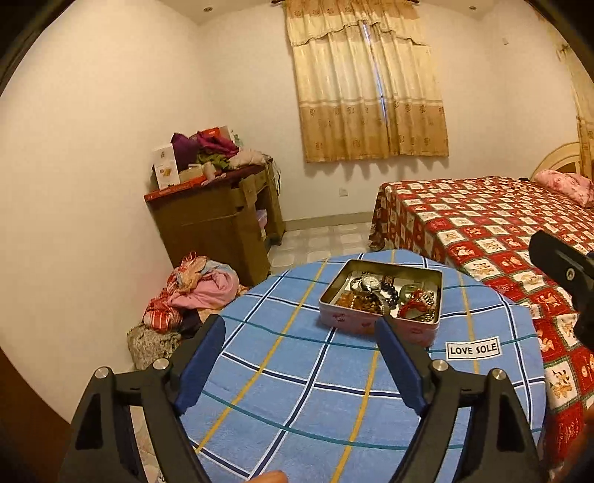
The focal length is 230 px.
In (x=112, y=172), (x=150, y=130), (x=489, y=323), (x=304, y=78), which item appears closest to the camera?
(x=489, y=323)

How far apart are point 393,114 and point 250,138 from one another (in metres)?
1.432

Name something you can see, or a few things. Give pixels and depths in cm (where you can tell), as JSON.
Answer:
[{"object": "open jewelry tin", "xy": [375, 325]}, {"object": "blue plaid cloth", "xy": [282, 379], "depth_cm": 29.3}]

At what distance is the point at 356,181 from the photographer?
219.5cm

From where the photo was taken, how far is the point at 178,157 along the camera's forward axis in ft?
3.822

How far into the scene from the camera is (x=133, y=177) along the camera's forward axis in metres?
1.029

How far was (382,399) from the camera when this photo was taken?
0.236m

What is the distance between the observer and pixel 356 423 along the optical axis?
0.699 feet

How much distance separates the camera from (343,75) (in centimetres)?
162.9

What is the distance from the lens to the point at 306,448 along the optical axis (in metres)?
0.191

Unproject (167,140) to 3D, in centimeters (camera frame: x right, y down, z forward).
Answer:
(-97.2, -85.1, 132.2)

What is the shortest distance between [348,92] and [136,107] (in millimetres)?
1788

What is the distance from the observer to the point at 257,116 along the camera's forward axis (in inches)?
75.73

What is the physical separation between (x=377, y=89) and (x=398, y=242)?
161.3 centimetres

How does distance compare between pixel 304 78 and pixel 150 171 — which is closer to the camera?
pixel 150 171

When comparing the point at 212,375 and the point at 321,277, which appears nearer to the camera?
the point at 212,375

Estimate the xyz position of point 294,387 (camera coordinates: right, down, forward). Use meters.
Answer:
(-0.006, 0.181, 0.279)

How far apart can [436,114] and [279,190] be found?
1.848 metres
